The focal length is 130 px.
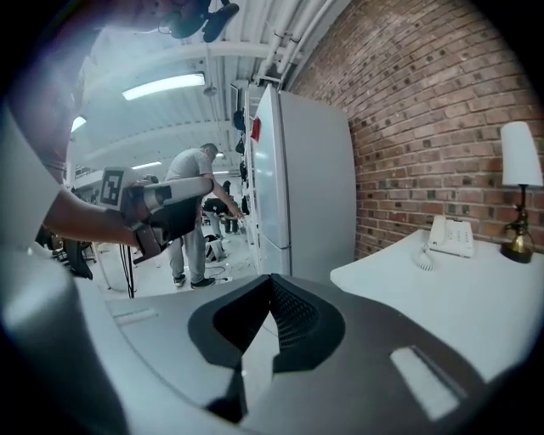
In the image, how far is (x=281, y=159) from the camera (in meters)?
0.55

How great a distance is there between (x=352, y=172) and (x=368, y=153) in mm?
166

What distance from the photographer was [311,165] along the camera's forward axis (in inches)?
24.02

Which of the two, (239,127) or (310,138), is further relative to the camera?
(239,127)

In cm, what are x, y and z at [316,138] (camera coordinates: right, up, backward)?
(24.1, 40.7, -60.7)

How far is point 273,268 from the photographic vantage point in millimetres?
735

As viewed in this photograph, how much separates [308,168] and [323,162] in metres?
0.10

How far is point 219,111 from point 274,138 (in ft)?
8.90

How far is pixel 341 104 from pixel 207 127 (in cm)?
298.7

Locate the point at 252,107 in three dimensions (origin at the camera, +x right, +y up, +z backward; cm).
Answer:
(-18.8, 103.4, -102.5)

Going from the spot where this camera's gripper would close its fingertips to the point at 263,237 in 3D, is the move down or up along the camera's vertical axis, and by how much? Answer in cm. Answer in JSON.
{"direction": "down", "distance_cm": 11.4}

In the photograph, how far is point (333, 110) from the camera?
0.63m

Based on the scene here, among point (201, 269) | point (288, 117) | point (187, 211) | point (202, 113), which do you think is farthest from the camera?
point (202, 113)

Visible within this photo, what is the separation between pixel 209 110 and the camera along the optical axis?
2.09 m

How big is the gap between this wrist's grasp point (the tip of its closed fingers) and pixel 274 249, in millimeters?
571

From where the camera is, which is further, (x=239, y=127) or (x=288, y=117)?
(x=239, y=127)

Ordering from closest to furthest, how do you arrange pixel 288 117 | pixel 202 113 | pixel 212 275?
pixel 288 117, pixel 212 275, pixel 202 113

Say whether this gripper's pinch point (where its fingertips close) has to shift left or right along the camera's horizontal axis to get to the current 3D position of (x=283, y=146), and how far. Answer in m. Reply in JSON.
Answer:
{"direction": "right", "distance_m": 0.063}

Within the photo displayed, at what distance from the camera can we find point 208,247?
1.76 meters

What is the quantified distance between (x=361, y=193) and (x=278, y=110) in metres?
0.71

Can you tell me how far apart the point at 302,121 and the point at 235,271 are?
1650 mm

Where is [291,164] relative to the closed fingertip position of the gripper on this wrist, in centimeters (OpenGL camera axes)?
(10.4, 28.8, -47.2)

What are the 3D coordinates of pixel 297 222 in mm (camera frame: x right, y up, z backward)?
(124, -39, -613)

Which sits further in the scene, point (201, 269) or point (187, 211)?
point (201, 269)

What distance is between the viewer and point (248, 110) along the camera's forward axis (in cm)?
97.1

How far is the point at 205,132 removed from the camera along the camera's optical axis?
8.866 ft

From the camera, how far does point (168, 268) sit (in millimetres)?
1556
